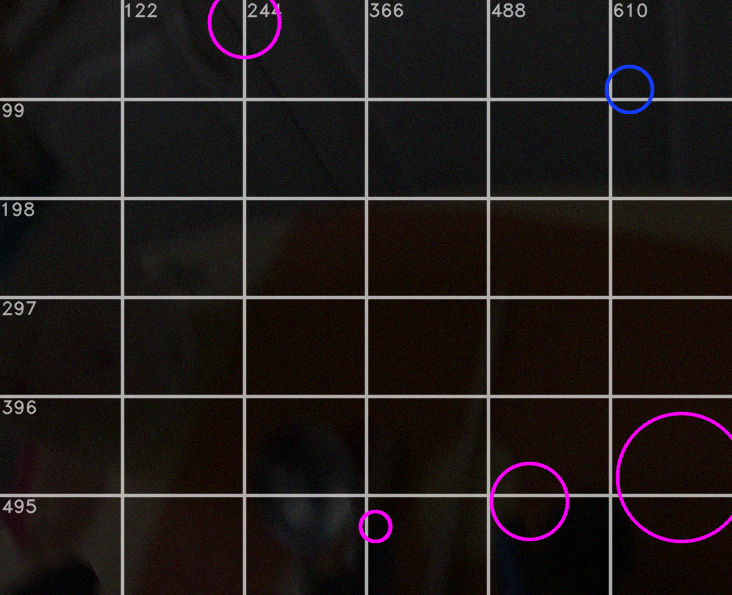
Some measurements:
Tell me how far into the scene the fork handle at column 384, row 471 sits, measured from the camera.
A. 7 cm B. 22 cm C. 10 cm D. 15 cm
D
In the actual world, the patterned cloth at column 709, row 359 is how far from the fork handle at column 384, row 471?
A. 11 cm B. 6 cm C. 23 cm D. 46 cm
A
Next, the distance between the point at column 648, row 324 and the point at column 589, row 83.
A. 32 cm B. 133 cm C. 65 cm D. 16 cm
A
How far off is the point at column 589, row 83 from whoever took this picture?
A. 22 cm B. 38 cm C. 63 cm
B
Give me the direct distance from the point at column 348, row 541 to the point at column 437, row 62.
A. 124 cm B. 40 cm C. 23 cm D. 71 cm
B
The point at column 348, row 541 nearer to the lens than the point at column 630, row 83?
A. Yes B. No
A
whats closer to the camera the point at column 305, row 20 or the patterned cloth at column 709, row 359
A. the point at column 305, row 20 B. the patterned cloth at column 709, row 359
B
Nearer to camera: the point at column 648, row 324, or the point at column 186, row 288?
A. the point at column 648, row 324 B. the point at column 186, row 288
A
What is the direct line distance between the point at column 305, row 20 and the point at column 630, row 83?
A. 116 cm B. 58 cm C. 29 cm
C
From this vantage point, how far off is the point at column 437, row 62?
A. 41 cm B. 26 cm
A
